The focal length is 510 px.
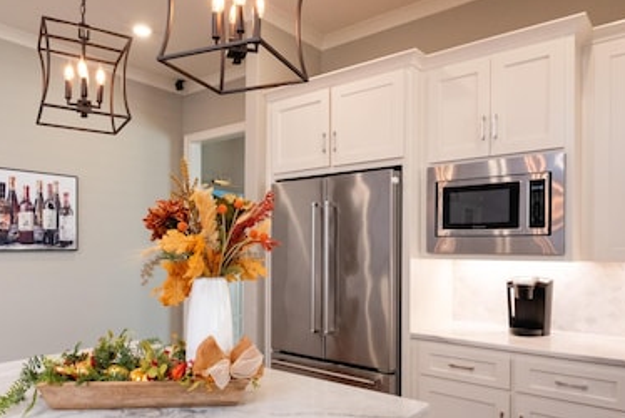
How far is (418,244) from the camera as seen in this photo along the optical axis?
284 centimetres

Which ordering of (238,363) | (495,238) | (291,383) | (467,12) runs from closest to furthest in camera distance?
(238,363), (291,383), (495,238), (467,12)

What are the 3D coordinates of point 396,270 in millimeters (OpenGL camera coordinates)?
(450, -337, -2770)

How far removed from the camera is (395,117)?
2886 millimetres

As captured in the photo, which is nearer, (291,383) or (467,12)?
(291,383)

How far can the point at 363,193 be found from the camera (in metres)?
2.90

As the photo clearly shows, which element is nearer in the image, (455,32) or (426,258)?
(426,258)

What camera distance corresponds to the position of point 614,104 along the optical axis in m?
2.54

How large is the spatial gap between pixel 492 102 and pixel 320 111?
38.6 inches

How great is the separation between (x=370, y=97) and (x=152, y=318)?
2886 mm

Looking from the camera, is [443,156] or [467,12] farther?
[467,12]

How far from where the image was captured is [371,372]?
2.78 metres

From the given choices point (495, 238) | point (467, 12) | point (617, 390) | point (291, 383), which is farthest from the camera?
point (467, 12)

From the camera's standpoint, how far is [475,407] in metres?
2.55

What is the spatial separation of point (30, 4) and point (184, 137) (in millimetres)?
1830

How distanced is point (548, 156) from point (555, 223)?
0.32m

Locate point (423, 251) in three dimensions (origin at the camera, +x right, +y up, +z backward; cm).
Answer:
(60, -24, -284)

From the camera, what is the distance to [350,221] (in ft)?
9.59

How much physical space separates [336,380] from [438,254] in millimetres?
924

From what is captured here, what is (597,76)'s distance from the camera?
2.60m

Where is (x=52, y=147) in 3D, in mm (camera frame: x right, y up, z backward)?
(-2045, 474, -3913)

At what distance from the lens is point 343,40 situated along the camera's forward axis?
12.7ft

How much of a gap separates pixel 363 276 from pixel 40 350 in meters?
2.64
